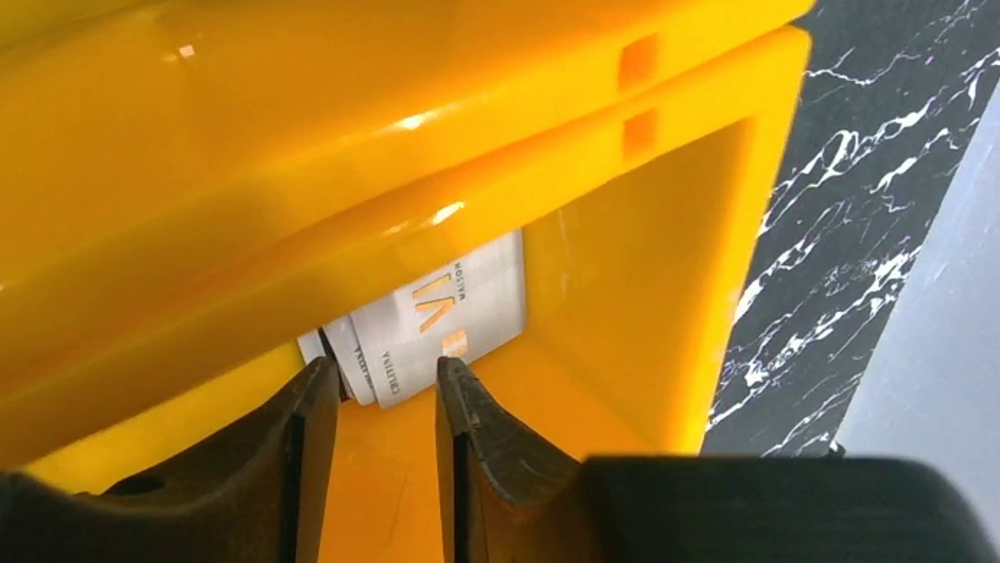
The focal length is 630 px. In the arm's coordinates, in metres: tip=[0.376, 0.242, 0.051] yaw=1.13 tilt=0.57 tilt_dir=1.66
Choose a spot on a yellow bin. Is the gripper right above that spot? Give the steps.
Yellow bin: pixel (235, 116)
Where the gripper would land: (352, 332)
Gap right in the picture: about -0.034 m
Gap up in the picture: about 0.076 m
Picture right, in the arm's axes = (cos(yaw), sin(yaw)) = (cos(1.13), sin(1.13)) = (0.427, 0.904)
Picture up, in the arm's axes = (-sin(yaw), cos(yaw)) = (-0.904, 0.427)
Move = gap right * picture right + gap up * picture up = -0.034 * (0.427, 0.904) + 0.076 * (-0.904, 0.427) = (-0.083, 0.002) m
Goal = tip + move = (0.376, 0.242) + (-0.083, 0.002) = (0.293, 0.244) m
Distance to move = sqrt((-0.083)^2 + 0.002^2) = 0.083 m
Lined up (within 0.02 m)? 0.083 >= 0.02, so no
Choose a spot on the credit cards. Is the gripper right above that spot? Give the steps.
Credit cards: pixel (437, 312)
Where the gripper would land: (352, 332)
Gap right in the picture: about 0.026 m
Gap up in the picture: about -0.002 m
Picture right, in the arm's axes = (cos(yaw), sin(yaw)) = (cos(1.13), sin(1.13)) = (0.427, 0.904)
Picture up, in the arm's axes = (-sin(yaw), cos(yaw)) = (-0.904, 0.427)
Move = gap right * picture right + gap up * picture up = 0.026 * (0.427, 0.904) + (-0.002) * (-0.904, 0.427) = (0.013, 0.023) m
Goal = tip + move = (0.376, 0.242) + (0.013, 0.023) = (0.389, 0.265) m
Distance to move = sqrt(0.013^2 + 0.023^2) = 0.026 m
Lined up (within 0.02 m)? 0.026 >= 0.02, so no
